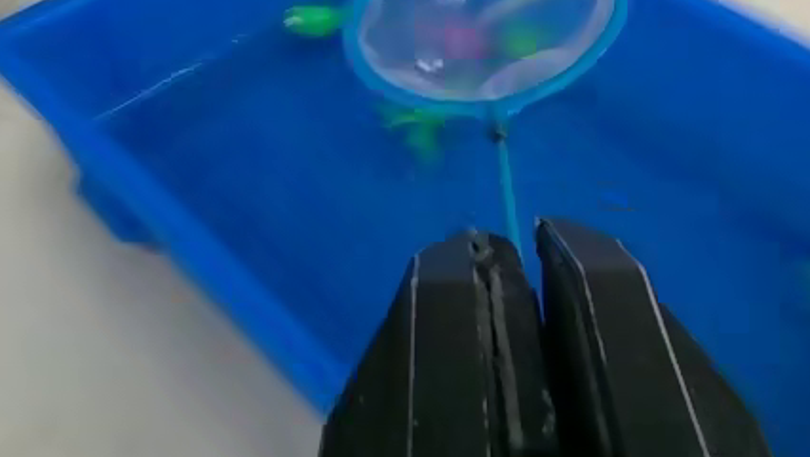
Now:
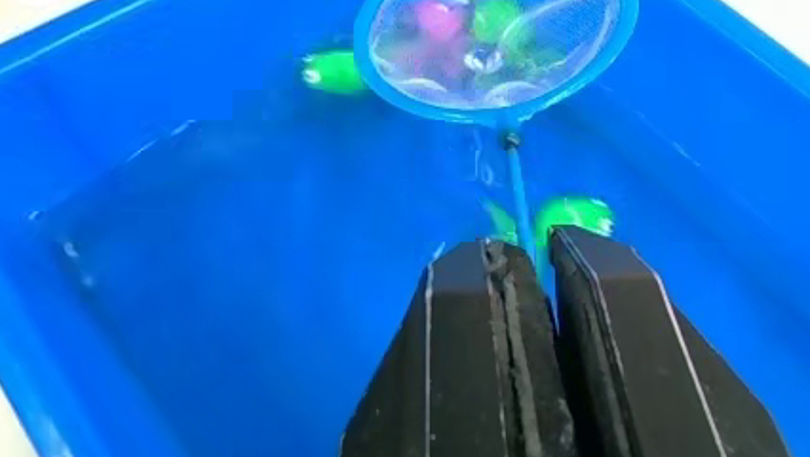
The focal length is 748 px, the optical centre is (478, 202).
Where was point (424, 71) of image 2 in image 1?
moved
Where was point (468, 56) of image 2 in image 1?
moved
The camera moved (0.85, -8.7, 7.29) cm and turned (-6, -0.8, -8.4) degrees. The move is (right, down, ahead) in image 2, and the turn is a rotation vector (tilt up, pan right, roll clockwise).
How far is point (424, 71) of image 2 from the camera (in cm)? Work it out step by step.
Match in image 1: it moved, so can't triangulate
Depth by eye ≈ 19.2 cm
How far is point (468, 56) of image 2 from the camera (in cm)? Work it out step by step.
Match in image 1: it moved, so can't triangulate
Depth by eye ≈ 19.3 cm
